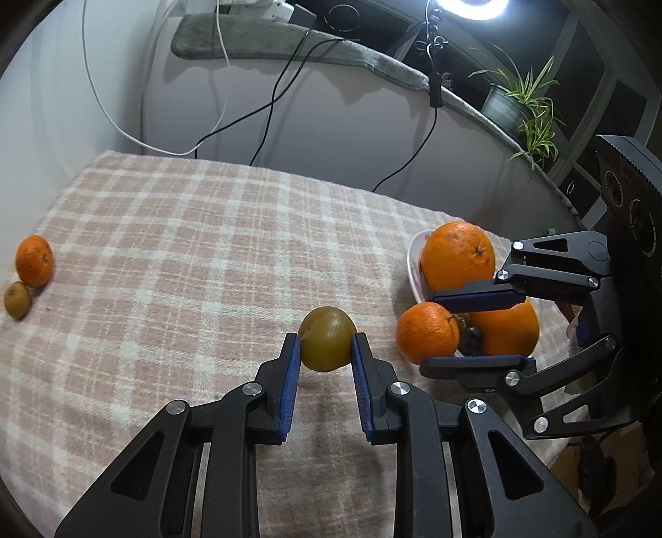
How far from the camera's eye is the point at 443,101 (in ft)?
1.176

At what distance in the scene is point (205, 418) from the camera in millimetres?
66

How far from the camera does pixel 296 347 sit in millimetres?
111

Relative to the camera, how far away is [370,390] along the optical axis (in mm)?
80

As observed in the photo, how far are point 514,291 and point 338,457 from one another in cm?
13.8

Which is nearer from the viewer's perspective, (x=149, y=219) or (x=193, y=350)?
(x=193, y=350)

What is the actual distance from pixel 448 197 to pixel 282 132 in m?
0.410

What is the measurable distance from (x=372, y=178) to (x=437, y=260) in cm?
35.0

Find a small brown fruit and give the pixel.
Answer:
[17, 299]

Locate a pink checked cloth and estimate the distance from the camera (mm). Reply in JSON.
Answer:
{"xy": [186, 248], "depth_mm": 177}

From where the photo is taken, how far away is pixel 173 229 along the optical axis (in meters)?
0.183

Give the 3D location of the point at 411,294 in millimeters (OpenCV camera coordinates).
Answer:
(80, 18, 233)

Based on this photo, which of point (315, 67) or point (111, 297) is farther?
point (315, 67)

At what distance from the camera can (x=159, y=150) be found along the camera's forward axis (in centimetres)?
35.0

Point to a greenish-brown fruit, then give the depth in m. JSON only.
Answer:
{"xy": [327, 344], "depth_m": 0.118}

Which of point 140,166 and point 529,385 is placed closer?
point 529,385

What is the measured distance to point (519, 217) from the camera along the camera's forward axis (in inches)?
24.77

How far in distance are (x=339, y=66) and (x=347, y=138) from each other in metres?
0.141

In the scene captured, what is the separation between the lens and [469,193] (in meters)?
0.549

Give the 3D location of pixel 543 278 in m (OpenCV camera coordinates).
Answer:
(0.123, 0.002, 0.105)
